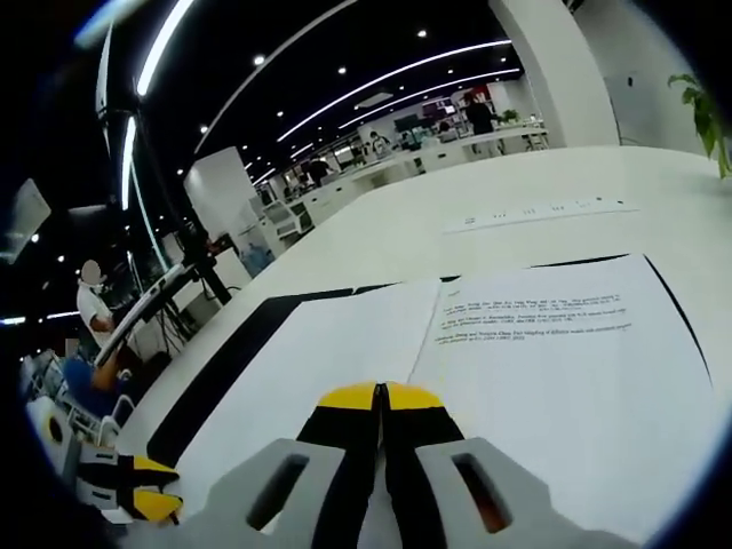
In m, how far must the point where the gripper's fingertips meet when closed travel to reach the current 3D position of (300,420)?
0.067

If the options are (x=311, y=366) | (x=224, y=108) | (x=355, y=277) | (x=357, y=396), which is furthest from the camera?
(x=224, y=108)

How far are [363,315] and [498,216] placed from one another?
23.0 cm

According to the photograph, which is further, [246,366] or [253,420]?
[246,366]

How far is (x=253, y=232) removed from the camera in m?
3.725

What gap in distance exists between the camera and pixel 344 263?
366 mm

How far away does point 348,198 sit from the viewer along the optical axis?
8.039 ft

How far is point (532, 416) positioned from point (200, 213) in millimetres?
5414

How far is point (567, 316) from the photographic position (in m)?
0.115

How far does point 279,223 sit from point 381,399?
11.037 feet

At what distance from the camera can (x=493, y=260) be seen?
216mm

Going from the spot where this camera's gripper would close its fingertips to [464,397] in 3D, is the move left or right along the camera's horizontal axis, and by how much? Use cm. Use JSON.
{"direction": "right", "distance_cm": 4.2}

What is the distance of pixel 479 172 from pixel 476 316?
572mm

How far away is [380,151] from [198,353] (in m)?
5.914

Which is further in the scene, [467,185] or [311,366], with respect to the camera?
[467,185]

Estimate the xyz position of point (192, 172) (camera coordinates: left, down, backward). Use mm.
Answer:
(3533, -2102, -3317)

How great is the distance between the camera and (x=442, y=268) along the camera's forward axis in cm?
24.3

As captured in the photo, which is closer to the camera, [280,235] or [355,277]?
[355,277]

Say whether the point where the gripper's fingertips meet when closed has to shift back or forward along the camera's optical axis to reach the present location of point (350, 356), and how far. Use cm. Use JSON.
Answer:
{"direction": "forward", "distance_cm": 5.3}

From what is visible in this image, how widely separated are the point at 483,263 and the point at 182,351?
535 millimetres

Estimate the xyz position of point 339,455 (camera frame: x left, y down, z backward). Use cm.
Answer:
(1.0, 5.0, -5.5)

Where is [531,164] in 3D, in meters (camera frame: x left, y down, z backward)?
(-0.408, -0.306, -0.483)

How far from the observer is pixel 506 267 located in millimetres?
196

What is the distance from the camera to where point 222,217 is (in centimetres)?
377.8

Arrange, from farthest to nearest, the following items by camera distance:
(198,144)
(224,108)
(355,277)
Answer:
(198,144), (224,108), (355,277)

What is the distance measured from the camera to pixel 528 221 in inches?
9.91

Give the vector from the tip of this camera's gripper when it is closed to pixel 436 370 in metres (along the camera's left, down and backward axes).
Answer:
(-0.032, -0.009, -0.006)
